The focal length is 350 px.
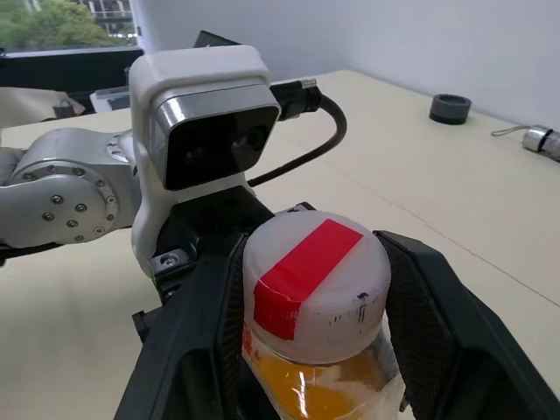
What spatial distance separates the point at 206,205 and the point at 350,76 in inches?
31.15

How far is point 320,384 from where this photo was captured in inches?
3.57

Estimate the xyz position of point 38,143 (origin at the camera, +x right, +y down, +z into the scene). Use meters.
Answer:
(-0.137, -0.038, 0.196)

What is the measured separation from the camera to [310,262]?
8.5 centimetres

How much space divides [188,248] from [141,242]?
3.8 cm

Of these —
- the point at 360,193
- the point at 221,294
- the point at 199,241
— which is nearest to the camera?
the point at 221,294

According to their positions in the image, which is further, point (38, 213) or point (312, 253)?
point (38, 213)

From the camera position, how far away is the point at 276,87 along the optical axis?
0.486 feet

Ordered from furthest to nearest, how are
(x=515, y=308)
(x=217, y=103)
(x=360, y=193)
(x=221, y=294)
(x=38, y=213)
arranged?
(x=360, y=193) → (x=515, y=308) → (x=38, y=213) → (x=217, y=103) → (x=221, y=294)

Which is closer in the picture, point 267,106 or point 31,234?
point 267,106

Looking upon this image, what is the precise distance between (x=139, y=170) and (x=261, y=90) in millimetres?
64

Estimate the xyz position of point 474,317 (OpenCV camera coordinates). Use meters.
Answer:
(0.036, 0.020, 0.063)

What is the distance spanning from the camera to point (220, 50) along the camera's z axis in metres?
0.122

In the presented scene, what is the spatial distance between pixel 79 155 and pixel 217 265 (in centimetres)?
15.4

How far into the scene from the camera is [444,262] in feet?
0.247

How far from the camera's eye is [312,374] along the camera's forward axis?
0.296 ft

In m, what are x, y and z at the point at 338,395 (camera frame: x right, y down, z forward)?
(0.016, 0.049, 0.091)

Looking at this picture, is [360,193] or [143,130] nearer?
[143,130]

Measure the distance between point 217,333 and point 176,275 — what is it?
73mm

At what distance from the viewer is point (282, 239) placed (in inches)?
3.66

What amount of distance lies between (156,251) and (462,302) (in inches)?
5.28

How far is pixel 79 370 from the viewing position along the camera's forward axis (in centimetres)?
22.9

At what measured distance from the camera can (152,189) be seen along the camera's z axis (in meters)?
0.150
